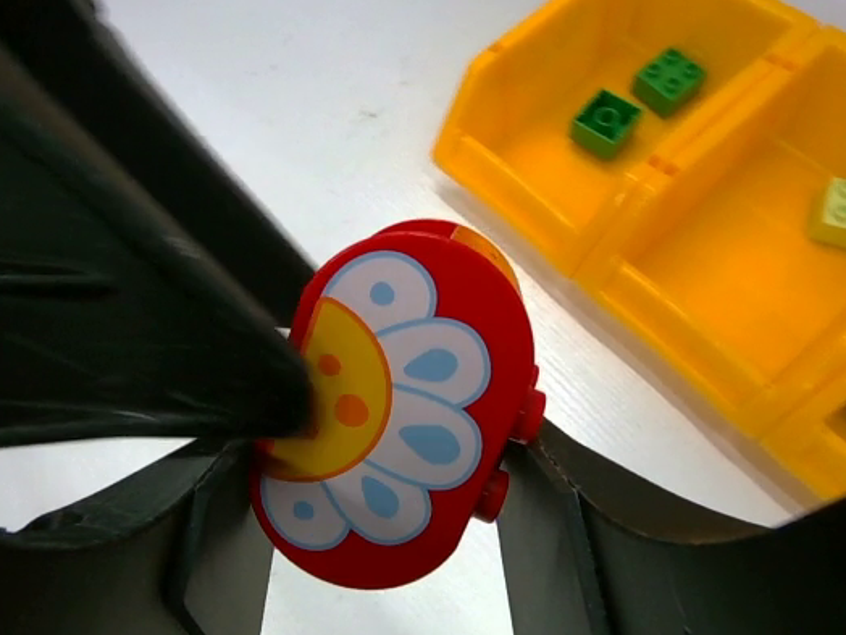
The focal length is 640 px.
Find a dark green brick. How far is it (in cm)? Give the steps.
Position in the image: (669, 81)
Opposite edges: (649, 63), (686, 100)
Span in the image = sqrt((686 - 649)**2 + (100 - 63)**2) = 52 px
Real span ~ 3.4 cm
Depth = focal length * real span / span in the image = 640 * 3.4 / 52 = 41.8 cm
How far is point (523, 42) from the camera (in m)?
0.360
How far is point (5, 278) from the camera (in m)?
0.085
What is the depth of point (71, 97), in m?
0.122
